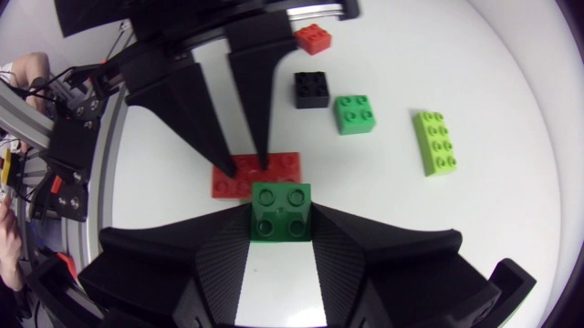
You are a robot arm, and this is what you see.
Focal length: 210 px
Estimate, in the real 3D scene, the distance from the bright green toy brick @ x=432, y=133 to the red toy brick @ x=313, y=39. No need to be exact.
Roughly 16 centimeters

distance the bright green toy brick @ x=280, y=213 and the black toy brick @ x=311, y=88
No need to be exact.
Roughly 13 centimeters

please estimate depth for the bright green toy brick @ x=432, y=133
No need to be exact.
Roughly 16 centimeters

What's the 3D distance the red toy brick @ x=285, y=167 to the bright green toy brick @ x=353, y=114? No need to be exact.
Roughly 8 centimeters

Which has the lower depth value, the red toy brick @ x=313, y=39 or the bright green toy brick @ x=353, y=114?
The bright green toy brick

